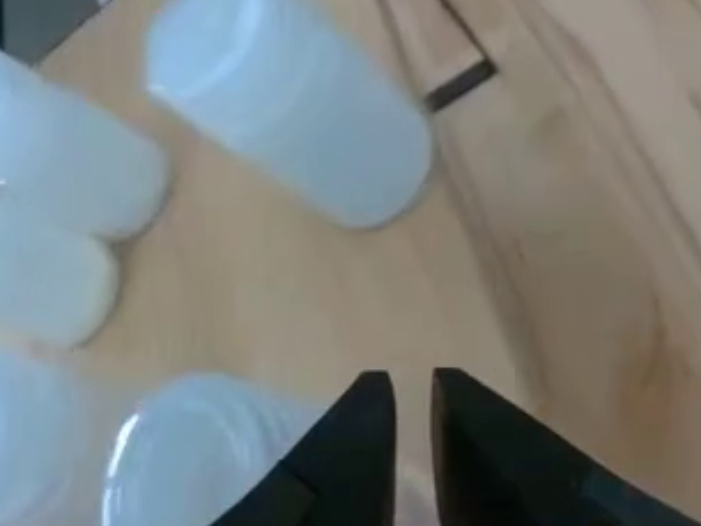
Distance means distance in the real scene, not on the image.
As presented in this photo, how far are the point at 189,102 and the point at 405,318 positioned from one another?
0.062 meters

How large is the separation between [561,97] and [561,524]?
0.950 feet

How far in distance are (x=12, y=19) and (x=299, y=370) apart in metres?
2.763

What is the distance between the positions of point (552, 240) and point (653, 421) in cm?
8.2

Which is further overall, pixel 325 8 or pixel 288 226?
pixel 325 8

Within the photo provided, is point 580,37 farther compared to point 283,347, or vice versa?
point 580,37

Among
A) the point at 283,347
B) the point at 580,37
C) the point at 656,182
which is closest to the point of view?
the point at 283,347

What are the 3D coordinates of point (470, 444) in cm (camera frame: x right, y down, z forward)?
(1.3, 2.0, 8.1)

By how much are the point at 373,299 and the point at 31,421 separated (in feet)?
0.239

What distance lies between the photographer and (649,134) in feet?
0.979

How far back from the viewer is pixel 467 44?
1.203 ft

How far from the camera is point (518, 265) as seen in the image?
310 mm

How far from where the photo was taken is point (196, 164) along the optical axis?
21.3cm

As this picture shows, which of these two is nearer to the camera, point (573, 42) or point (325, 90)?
point (325, 90)

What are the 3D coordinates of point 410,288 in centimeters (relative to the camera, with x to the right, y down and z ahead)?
(1.2, 0.5, 15.7)

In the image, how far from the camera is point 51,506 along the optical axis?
14.6cm

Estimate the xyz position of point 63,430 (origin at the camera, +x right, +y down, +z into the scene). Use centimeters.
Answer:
(-5.7, 3.3, 14.6)

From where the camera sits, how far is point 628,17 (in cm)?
32.2

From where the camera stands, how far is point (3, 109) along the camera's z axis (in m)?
0.180

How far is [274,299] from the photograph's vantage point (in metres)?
0.178

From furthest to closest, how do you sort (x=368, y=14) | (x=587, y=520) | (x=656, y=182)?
(x=656, y=182) → (x=368, y=14) → (x=587, y=520)

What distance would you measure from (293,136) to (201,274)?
60mm

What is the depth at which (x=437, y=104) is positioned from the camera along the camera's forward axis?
1.193 ft
